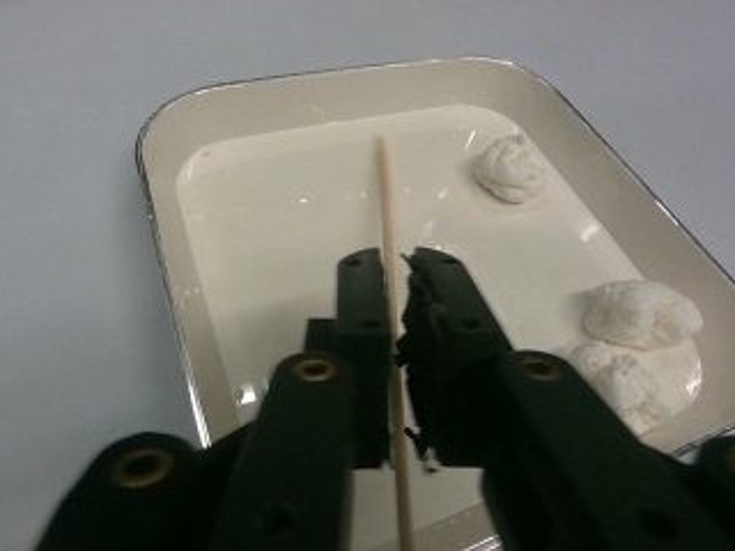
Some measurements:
From where the picture was taken, point <318, 122> is about 182 millimetres away.
The range from the camera to point <322, 368> is 71 millimetres.
Depth-wise, of point <95, 86> and point <214, 242>, the nearer is point <214, 242>.
The depth of point <40, 476> is 107 millimetres.
The camera is separated from point <600, 180> by 176 millimetres.
Point <318, 210> is at a depth of 161 millimetres.
